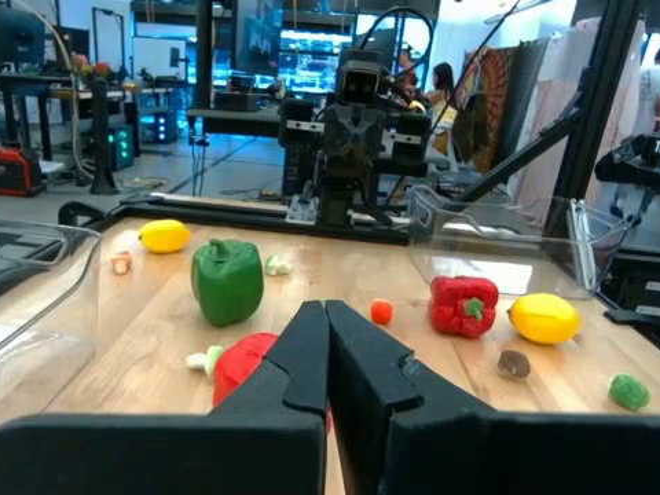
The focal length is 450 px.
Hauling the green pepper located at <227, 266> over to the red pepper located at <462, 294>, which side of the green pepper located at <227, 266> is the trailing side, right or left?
left
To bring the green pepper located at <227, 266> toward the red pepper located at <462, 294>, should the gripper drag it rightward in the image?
yes
